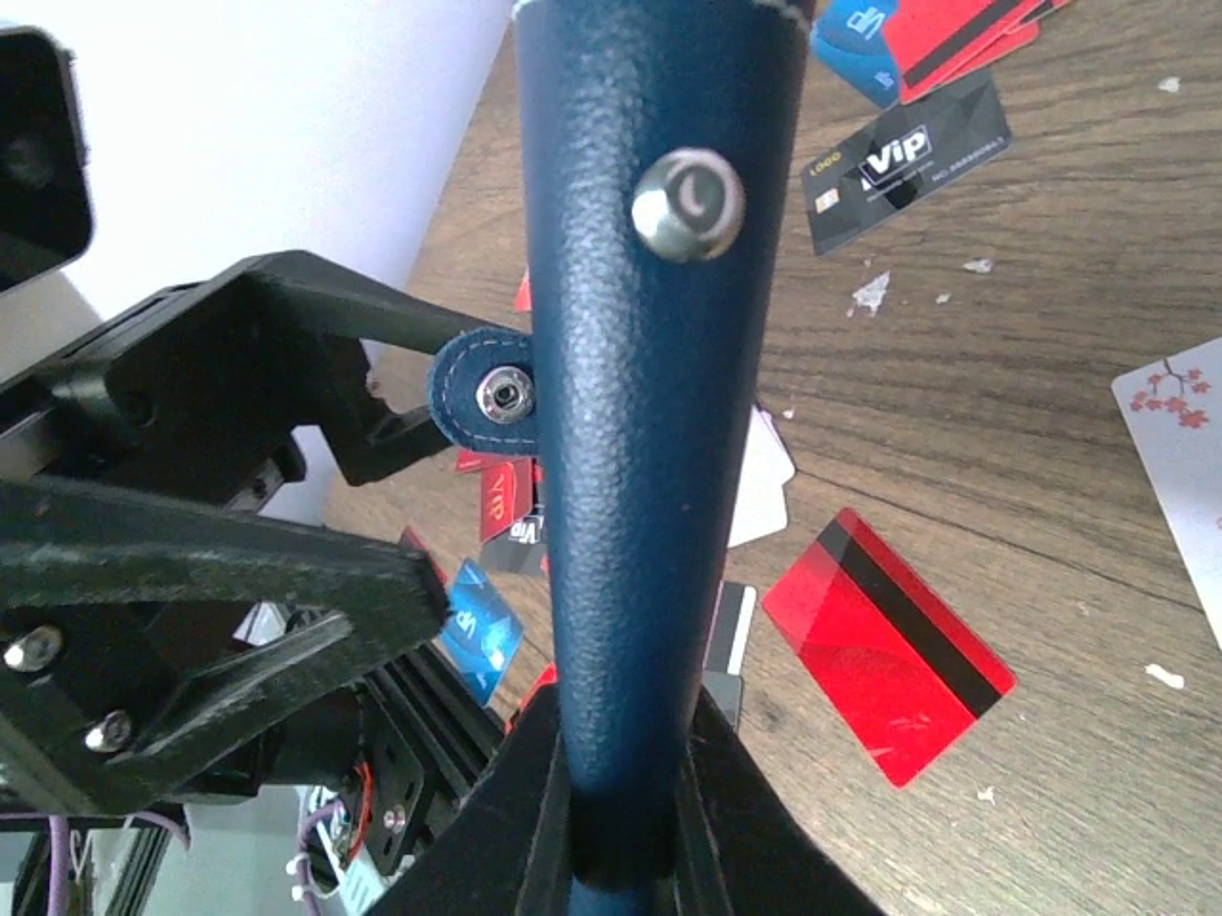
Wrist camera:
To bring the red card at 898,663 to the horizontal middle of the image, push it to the left.
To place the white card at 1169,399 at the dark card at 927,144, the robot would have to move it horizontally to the left in the image.
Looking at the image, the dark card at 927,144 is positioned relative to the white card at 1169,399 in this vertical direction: up.
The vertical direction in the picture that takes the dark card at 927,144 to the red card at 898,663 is down.
